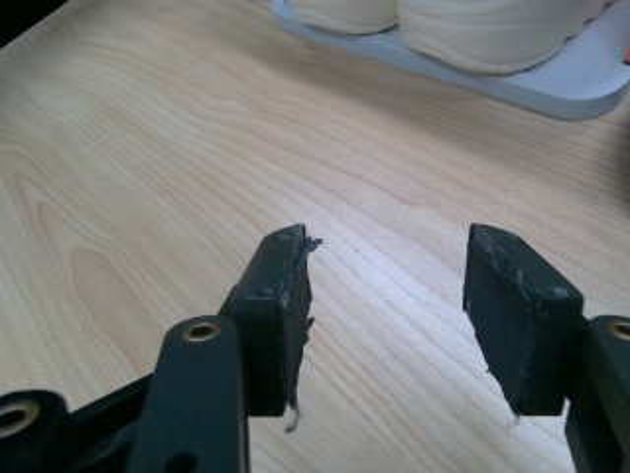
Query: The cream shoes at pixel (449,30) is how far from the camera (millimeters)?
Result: 190 mm
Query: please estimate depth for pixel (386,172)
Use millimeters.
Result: 212 mm
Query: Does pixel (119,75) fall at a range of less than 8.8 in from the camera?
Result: No
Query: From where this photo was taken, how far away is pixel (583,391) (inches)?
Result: 2.6 in
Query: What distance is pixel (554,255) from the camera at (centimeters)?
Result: 16.2 cm
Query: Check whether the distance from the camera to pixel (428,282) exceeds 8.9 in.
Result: No
